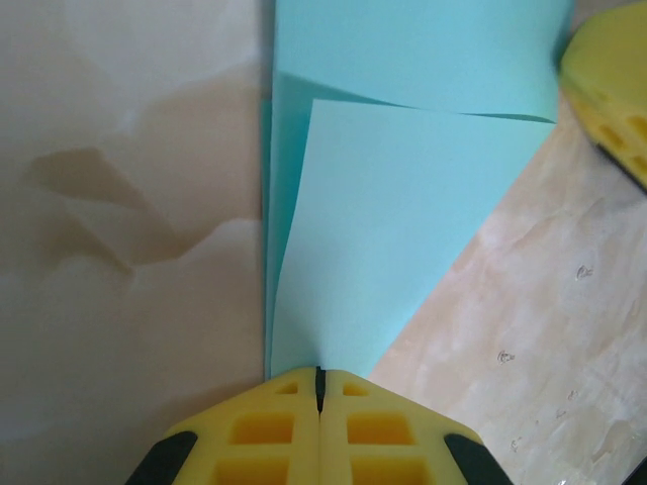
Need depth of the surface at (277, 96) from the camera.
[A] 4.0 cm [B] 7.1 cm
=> B
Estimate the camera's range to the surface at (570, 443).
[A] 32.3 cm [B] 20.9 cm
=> B
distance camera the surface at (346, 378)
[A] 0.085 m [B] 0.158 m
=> A
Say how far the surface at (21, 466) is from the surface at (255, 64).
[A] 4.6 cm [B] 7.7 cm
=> B
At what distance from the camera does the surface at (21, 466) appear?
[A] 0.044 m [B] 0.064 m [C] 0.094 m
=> B
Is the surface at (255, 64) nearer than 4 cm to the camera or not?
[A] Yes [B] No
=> B
